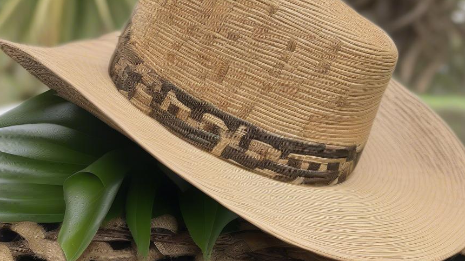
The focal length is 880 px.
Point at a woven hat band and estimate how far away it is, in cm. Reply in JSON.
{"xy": [225, 127], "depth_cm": 60.7}
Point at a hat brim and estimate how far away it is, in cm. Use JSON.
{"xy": [327, 222], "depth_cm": 58.3}
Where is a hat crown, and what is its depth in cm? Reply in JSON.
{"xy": [261, 42], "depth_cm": 60.4}
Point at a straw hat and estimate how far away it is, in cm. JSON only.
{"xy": [277, 109], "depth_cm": 61.6}
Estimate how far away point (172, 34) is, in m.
0.621
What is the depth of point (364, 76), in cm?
62.5
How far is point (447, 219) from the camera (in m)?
0.660
